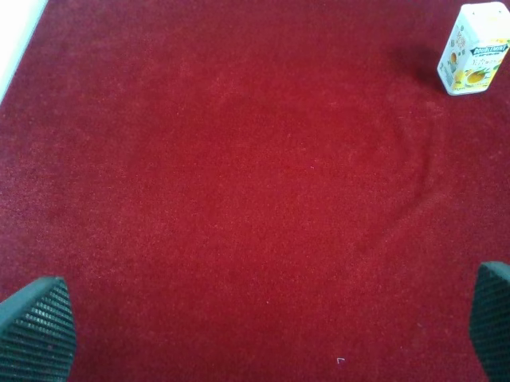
Query: State the distance between the gripper fingertips and the small carton near 479,41. I need it in cm. Return JSON.
Result: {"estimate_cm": 40.1}
